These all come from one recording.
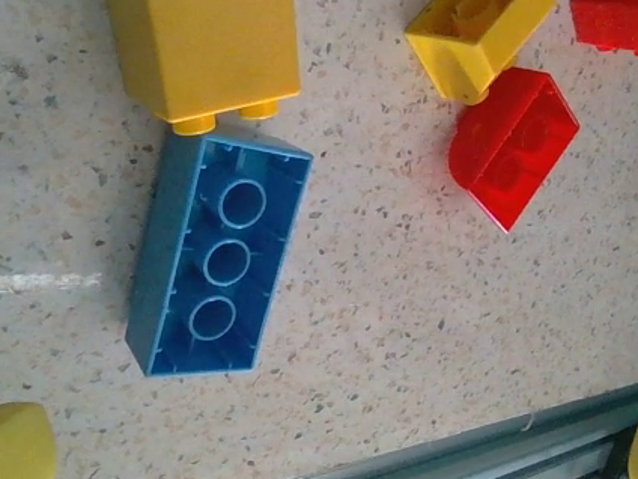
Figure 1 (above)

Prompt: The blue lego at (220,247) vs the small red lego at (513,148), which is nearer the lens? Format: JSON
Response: {"result": "blue lego"}

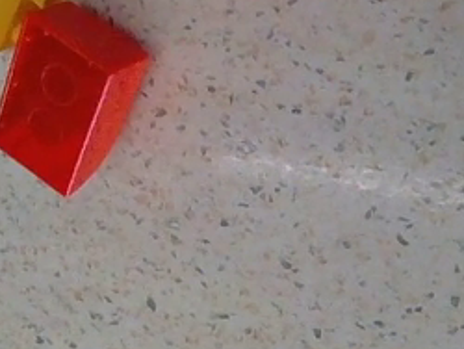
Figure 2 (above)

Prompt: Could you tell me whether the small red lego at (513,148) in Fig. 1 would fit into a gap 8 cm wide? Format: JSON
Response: {"result": true}

